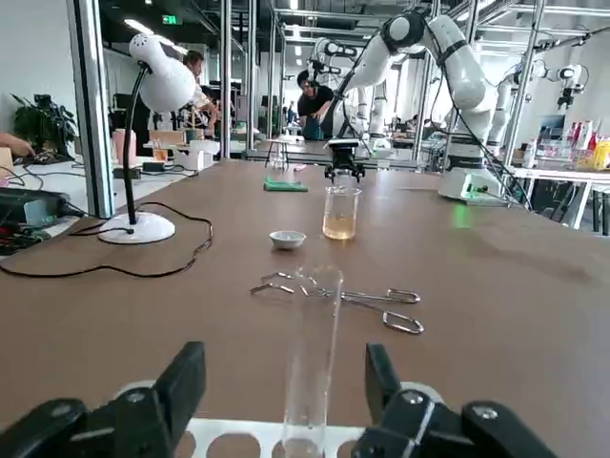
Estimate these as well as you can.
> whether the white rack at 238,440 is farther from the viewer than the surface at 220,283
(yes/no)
no
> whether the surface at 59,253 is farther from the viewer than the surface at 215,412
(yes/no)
yes
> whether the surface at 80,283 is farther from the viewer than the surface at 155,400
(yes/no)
yes
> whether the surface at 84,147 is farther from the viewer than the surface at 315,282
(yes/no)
yes
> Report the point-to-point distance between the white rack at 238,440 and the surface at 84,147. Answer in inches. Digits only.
30.0
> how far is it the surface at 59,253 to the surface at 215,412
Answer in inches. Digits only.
18.2
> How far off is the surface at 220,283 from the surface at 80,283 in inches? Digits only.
7.4
